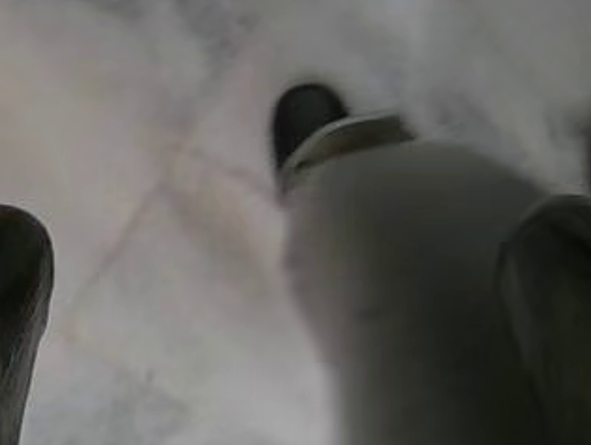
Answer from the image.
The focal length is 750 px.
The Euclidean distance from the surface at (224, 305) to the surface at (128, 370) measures 3.9 in.
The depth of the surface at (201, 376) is 25.1 in.
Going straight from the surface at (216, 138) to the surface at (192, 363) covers 7.5 in.
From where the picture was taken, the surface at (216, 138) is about 23.3 in away.
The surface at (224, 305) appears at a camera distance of 24.5 in.
